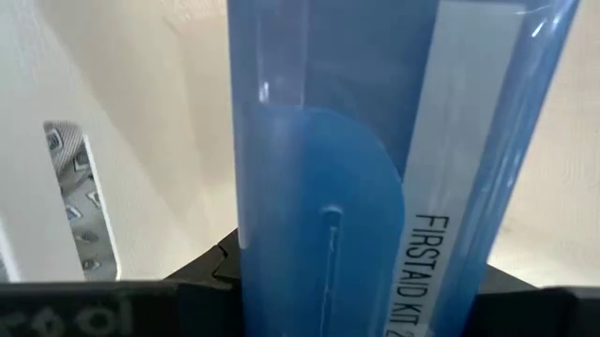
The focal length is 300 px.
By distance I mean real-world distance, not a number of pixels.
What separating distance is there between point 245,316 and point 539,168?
0.335 m

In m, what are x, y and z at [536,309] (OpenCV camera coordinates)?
(0.033, 0.019, 0.042)

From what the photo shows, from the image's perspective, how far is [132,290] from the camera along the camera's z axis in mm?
35

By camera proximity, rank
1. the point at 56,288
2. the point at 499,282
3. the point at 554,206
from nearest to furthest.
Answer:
the point at 56,288 < the point at 499,282 < the point at 554,206

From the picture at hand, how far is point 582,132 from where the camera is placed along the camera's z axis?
0.826 feet

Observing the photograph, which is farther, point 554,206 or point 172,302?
point 554,206

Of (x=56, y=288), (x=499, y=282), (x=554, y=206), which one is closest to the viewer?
(x=56, y=288)

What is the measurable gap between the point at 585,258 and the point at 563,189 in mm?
61

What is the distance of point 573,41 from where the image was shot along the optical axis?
24.9cm

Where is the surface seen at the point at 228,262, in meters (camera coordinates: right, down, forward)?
(-0.016, 0.020, 0.066)

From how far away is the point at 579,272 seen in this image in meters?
0.257

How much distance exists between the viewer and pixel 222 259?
0.067 metres

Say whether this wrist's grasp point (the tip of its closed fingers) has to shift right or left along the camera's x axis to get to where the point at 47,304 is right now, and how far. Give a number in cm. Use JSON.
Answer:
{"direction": "left", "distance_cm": 4.0}

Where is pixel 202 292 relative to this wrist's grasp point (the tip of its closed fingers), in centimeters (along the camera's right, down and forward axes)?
(-2.5, -0.1, -6.4)

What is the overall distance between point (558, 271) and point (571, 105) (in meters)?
0.145

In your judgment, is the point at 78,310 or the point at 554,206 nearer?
the point at 78,310

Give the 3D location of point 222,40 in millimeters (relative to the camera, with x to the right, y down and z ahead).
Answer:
(-76, -125, 289)

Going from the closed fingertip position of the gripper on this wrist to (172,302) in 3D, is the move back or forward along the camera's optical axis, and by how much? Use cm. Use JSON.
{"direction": "back", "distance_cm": 7.3}

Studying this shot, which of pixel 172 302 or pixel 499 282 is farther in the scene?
pixel 499 282

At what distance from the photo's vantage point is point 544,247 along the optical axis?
0.292m

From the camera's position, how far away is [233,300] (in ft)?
0.193

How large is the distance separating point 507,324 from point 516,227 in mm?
341

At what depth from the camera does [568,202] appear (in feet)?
0.885

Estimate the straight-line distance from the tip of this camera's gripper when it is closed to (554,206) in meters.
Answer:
0.286

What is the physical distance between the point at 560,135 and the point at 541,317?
1.006 feet

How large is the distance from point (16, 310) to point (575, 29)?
1.169ft

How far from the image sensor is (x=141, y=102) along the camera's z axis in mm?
150
